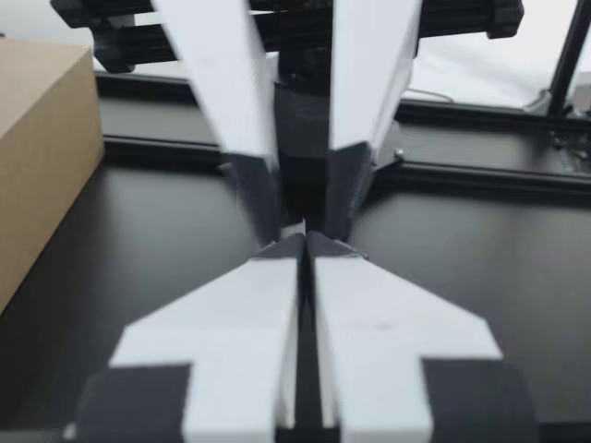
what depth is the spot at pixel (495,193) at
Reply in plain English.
I'd say 24.9 in.
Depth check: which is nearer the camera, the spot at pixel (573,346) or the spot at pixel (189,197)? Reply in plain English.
The spot at pixel (573,346) is closest.
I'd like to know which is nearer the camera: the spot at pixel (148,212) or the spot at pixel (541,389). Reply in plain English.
The nearer one is the spot at pixel (541,389).
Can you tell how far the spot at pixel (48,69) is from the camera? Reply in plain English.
20.0 in.
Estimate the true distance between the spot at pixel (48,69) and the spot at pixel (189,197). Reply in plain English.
About 6.7 in apart.
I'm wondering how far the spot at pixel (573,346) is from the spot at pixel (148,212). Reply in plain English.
15.2 in or so.
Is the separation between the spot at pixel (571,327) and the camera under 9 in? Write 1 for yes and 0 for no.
0
